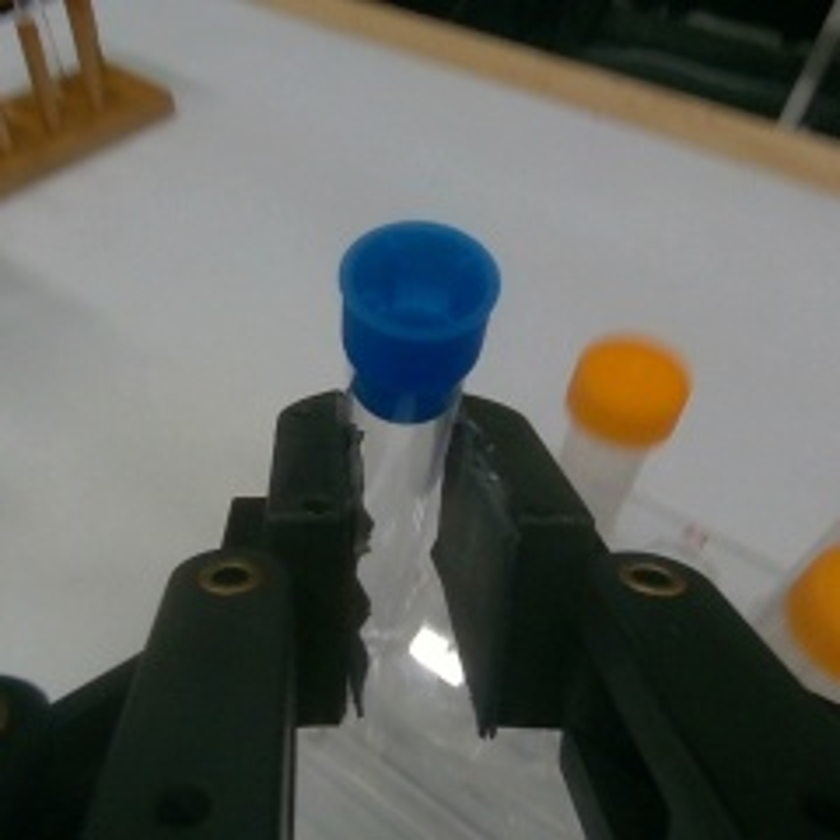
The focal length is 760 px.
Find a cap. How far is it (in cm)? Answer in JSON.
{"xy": [418, 274], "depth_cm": 6.5}
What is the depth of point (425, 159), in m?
0.41
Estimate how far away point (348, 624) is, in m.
0.08
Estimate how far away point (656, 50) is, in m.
1.88
